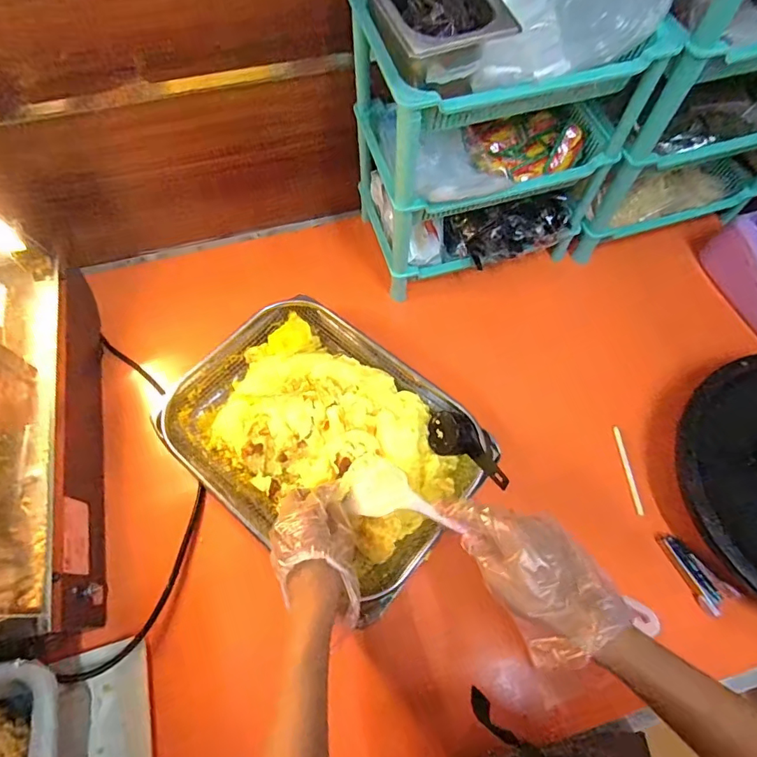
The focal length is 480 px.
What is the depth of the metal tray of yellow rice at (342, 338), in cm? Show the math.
Edges: (210, 352), (439, 540)
Actual size across the view: about 37.8 cm
Apparent size = sqrt((439 - 210)^2 + (540 - 352)^2) = 296 px
Depth = focal length * actual size / apparent size = 480 * 37.8 / 296 = 61.3 cm
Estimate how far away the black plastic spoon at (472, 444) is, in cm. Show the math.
Edges: (428, 436), (509, 480)
Actual size across the view: about 10.8 cm
Apparent size = sqrt((509 - 428)^2 + (480 - 436)^2) = 92 px
Depth = focal length * actual size / apparent size = 480 * 10.8 / 92 = 56.3 cm
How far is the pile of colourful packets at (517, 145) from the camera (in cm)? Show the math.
Edges: (470, 158), (585, 134)
Actual size across the view: about 15.8 cm
Apparent size = sqrt((585 - 470)^2 + (158 - 134)^2) = 117 px
Depth = focal length * actual size / apparent size = 480 * 15.8 / 117 = 64.8 cm
